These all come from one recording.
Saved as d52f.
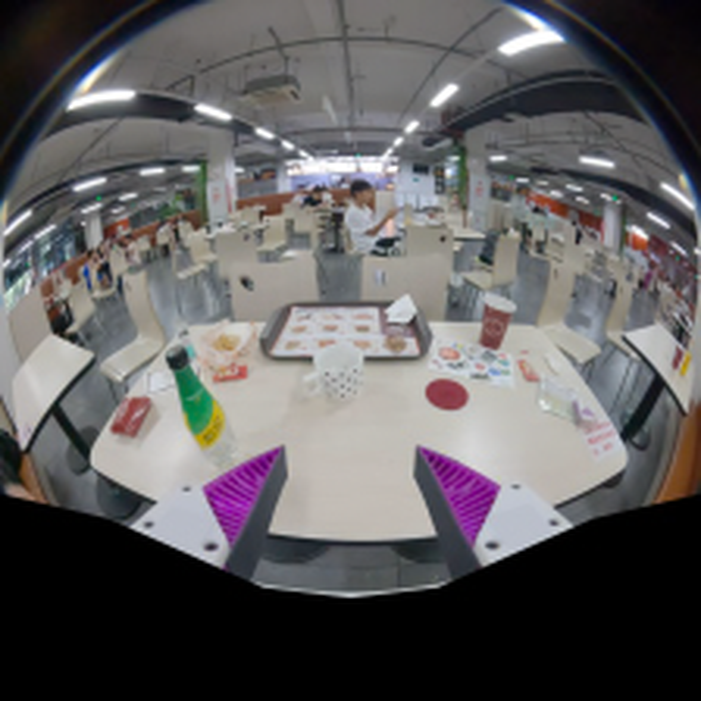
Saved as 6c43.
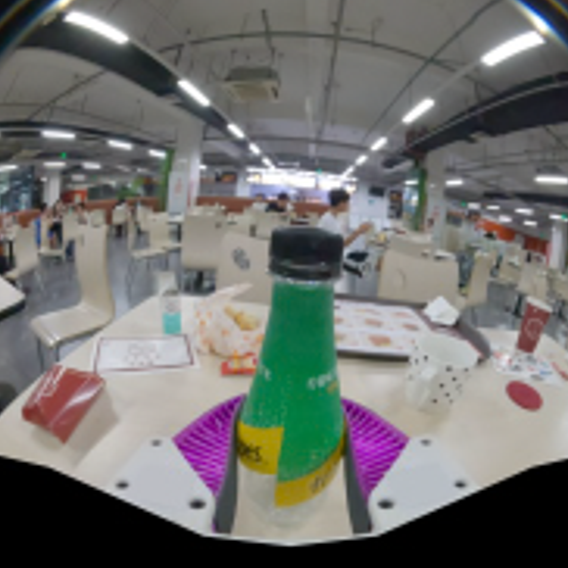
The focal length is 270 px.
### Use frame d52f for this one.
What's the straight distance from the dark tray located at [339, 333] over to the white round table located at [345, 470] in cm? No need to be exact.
39 cm

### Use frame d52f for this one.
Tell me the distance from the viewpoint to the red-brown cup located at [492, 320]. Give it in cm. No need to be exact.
62 cm

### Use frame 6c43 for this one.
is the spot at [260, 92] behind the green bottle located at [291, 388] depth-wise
Yes

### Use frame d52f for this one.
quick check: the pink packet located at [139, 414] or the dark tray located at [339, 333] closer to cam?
The pink packet

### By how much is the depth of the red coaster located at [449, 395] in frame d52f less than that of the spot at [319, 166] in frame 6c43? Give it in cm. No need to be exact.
675 cm

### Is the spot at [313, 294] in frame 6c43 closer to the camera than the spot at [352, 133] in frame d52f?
Yes

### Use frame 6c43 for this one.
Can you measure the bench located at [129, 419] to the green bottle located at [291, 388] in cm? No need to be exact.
25 cm

